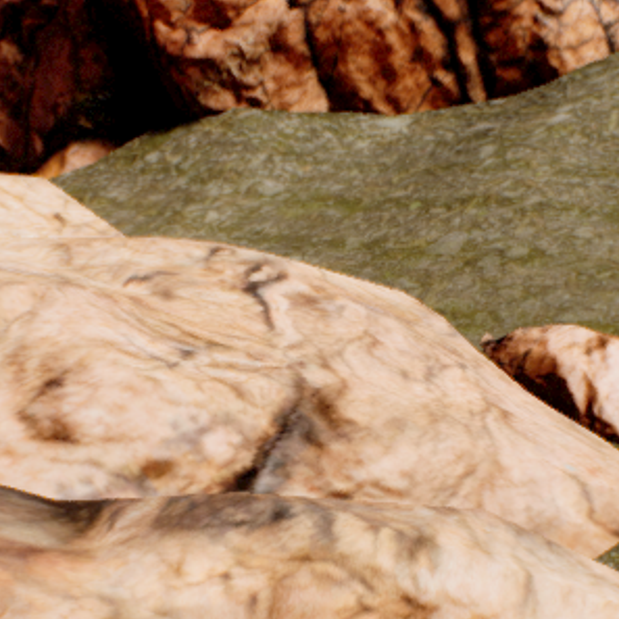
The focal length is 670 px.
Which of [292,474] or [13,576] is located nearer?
[13,576]

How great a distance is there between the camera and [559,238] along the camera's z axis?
57.3 feet

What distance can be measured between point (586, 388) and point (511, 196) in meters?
10.9

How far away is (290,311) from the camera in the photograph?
1162 centimetres

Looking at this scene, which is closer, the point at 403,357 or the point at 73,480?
the point at 73,480

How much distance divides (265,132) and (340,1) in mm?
6564

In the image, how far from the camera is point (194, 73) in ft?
109

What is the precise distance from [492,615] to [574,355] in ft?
22.7

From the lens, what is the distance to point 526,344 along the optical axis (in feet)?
42.0

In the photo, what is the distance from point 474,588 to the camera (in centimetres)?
584

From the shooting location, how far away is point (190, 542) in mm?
6218

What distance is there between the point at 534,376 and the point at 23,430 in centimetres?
847

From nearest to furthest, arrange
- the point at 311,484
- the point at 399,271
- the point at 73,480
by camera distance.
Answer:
the point at 73,480 → the point at 311,484 → the point at 399,271

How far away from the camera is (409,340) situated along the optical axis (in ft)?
38.0

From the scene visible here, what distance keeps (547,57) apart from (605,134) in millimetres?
9282

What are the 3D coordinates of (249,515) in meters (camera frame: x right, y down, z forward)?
(-0.58, 2.05, 6.41)

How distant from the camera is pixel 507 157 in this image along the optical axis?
78.6ft

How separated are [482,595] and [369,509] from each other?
1465 mm

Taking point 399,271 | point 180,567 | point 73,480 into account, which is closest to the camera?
point 180,567

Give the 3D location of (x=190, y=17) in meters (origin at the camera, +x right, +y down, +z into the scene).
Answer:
(-5.21, -13.00, 34.03)

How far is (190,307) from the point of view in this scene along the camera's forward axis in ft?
37.5

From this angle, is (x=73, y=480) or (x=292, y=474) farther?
(x=292, y=474)

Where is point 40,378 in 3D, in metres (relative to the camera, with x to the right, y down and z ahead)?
(-3.35, 0.94, 8.75)
